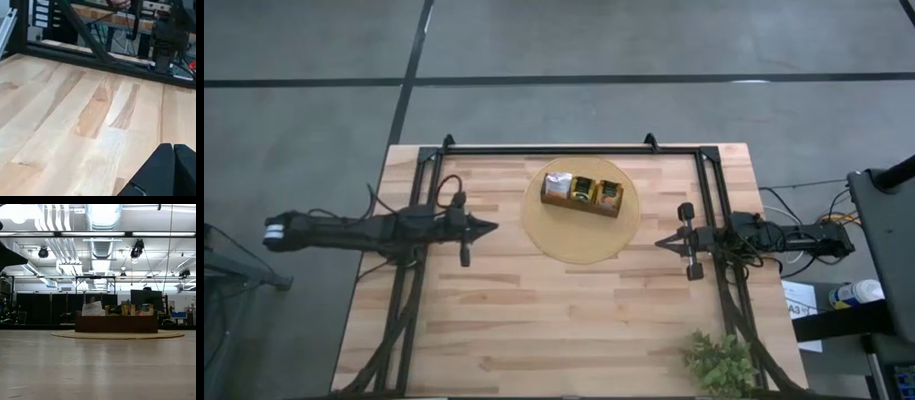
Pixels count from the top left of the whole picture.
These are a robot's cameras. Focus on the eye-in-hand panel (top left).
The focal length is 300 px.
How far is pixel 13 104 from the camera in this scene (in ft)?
1.705

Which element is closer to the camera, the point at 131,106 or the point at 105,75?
the point at 131,106

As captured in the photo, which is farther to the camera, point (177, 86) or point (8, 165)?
point (177, 86)

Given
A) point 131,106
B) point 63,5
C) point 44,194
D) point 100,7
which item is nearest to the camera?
point 44,194

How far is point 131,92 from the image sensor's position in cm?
62.9

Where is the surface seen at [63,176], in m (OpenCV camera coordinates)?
(-0.039, 0.092, 0.363)

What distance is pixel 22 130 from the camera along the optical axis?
44.6 centimetres

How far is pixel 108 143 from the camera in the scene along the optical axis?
439 mm

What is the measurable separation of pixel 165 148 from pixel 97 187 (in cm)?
26.7

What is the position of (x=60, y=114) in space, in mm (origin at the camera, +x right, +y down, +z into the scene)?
(-57, 27, 503)

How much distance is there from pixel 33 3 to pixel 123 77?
0.849 feet

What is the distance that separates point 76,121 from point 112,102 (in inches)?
4.26

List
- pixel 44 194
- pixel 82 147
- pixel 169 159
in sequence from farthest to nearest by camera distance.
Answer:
pixel 82 147, pixel 44 194, pixel 169 159

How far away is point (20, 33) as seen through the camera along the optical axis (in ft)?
2.384

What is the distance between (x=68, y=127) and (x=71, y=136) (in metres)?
0.025

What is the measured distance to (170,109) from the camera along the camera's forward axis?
57.1 centimetres

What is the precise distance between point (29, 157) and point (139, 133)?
17.3 cm

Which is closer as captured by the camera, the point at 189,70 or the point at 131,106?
the point at 131,106

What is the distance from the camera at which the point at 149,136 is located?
0.468 metres

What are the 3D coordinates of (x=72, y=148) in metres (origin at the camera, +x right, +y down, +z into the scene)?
(-0.032, 0.068, 0.418)

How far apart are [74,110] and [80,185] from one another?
195mm

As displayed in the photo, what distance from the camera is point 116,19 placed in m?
1.648

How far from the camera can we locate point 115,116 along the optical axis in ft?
1.708
